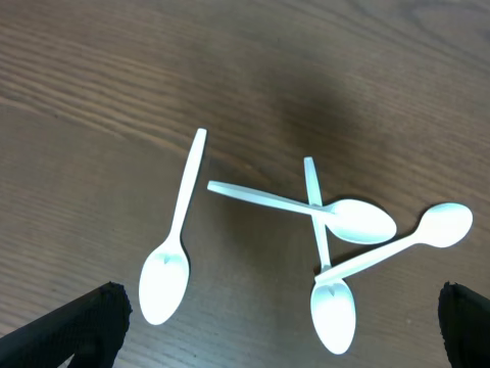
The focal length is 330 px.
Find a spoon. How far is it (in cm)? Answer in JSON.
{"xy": [165, 270], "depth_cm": 26.5}
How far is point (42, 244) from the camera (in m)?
0.267
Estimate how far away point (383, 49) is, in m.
0.361
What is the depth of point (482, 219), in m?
0.317
